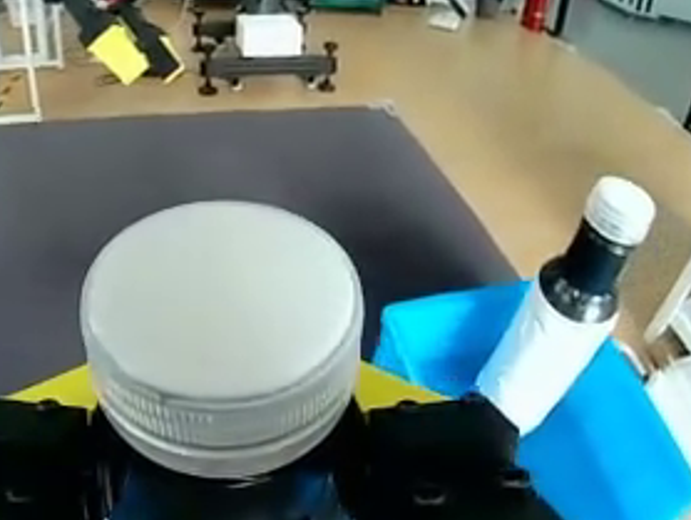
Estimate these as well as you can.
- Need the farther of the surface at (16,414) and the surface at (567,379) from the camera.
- the surface at (567,379)
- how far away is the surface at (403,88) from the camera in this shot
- approx. 270.1 cm
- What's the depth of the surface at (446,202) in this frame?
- approx. 60.0 cm
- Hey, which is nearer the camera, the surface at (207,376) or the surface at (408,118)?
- the surface at (207,376)
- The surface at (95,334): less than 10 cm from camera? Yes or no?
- yes
